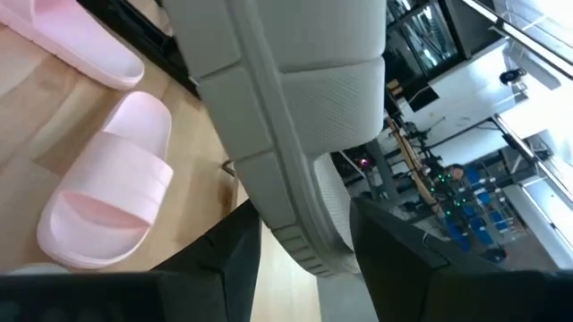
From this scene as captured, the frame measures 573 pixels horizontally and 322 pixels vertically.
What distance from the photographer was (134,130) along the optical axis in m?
0.365

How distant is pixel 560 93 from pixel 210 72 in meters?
5.419

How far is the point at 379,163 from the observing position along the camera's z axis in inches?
137.23

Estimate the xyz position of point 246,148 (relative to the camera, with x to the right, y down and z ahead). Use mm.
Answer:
(-10, -3, 80)

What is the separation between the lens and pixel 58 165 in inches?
11.84

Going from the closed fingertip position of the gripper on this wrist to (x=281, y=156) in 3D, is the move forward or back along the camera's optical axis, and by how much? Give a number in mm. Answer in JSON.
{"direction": "back", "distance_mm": 29}

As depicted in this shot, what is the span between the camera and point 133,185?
29.8 cm

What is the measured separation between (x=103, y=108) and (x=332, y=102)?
398 millimetres

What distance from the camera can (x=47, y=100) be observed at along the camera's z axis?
1.068ft

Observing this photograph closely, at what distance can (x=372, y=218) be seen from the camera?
84 mm

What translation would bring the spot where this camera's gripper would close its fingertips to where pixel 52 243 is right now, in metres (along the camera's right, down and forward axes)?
(-0.206, 0.053, 0.133)

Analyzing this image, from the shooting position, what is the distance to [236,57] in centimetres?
6.7

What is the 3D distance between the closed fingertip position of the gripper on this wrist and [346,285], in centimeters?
252.7

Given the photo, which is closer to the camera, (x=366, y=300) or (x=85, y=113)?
(x=85, y=113)

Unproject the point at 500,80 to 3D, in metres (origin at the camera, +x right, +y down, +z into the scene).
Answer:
(3.233, -1.191, 4.328)

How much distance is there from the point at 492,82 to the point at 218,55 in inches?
214.82

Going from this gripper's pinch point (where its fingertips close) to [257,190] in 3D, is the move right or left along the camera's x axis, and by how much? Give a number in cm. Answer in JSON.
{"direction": "left", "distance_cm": 1.9}

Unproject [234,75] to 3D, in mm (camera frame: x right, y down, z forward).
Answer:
(-12, -20, 70)

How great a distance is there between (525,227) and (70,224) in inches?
239.45

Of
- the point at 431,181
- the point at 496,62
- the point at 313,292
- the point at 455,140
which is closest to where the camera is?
the point at 313,292

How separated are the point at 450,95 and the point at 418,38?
1011 mm

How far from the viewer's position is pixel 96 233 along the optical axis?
28.0 cm

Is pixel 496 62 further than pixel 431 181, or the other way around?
pixel 496 62

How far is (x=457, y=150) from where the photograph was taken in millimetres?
3962

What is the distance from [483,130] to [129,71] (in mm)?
4386

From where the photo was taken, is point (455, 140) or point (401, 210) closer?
point (401, 210)

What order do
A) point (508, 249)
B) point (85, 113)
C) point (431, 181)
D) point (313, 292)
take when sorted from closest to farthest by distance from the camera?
1. point (85, 113)
2. point (313, 292)
3. point (431, 181)
4. point (508, 249)
